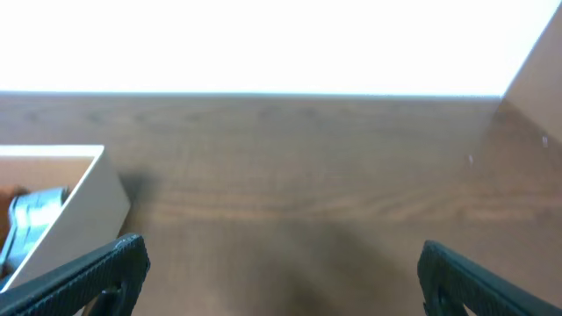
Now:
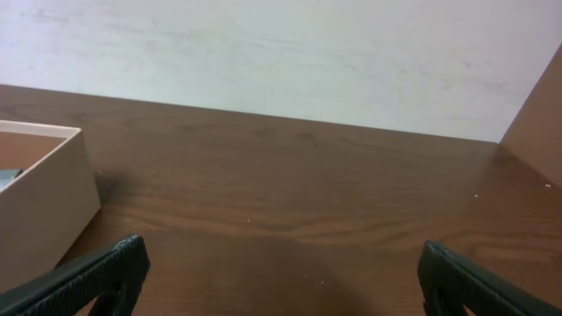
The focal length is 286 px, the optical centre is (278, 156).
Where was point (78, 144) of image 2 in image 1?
[104, 159]
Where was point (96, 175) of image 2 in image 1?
[120, 176]
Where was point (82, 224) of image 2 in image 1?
[118, 223]
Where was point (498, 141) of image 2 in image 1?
[501, 94]
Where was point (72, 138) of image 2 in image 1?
[99, 156]
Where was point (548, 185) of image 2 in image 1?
[545, 138]
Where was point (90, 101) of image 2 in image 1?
[101, 99]
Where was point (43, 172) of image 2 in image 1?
[82, 191]
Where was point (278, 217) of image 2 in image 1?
[285, 199]
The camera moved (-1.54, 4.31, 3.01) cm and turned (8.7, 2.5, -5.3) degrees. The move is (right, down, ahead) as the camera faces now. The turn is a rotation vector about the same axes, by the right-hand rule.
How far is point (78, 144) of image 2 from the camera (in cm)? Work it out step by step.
Match in image 1: (104, 159)
Lens distortion: small
Without the rotation = (104, 159) rotated by (-8.7, -2.5, 5.3) degrees = (83, 186)
Parallax in y = 186 - 144 = 42 px
Pixels from centre = 186 - 156 = 30 px
Depth = (focal length × move down - pixels from centre × move ahead) / parallax = (286 × 4.31 - 30 × 3.01) / 42 = (1232.66 - 90.3) / 42 = 1142.36 / 42 = 27.2 cm
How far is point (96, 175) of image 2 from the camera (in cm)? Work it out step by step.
Match in image 1: (120, 176)
Lens distortion: small
Without the rotation = (120, 176) rotated by (-8.7, -2.5, 5.3) degrees = (97, 205)
Parallax in y = 205 - 175 = 30 px
Pixels from centre = 205 - 156 = 49 px
Depth = (focal length × move down - pixels from centre × move ahead) / parallax = (286 × 4.31 - 49 × 3.01) / 30 = (1232.66 - 147.49) / 30 = 1085.17 / 30 = 36.2 cm
